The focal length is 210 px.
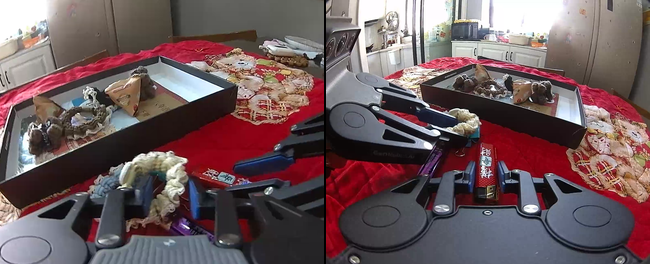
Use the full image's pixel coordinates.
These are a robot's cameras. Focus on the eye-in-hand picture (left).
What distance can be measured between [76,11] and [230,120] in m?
1.275

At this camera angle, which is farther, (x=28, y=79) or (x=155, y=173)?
(x=28, y=79)

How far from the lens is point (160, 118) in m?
0.221

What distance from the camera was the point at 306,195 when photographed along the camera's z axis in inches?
3.93

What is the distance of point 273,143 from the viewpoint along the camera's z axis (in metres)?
0.222

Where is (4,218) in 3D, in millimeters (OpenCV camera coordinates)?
(-174, 94, 161)

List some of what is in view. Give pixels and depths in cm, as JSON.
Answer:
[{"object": "cream scrunchie", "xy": [161, 173], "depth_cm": 16.6}, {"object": "black box", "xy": [123, 147], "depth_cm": 21.3}, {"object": "red cloth", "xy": [227, 142], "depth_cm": 23.3}]

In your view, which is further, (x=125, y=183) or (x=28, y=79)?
(x=28, y=79)

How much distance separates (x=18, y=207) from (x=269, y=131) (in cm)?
31.2

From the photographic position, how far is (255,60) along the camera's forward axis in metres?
0.469

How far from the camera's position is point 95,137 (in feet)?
0.841

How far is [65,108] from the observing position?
33.2cm

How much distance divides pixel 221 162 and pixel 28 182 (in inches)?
7.89

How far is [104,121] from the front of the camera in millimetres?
274

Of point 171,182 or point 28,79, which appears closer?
point 171,182

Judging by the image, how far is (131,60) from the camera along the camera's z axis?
1.784ft

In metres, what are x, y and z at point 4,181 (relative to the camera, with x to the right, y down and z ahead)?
(-0.152, 0.047, 0.153)

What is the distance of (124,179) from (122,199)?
6.0 centimetres
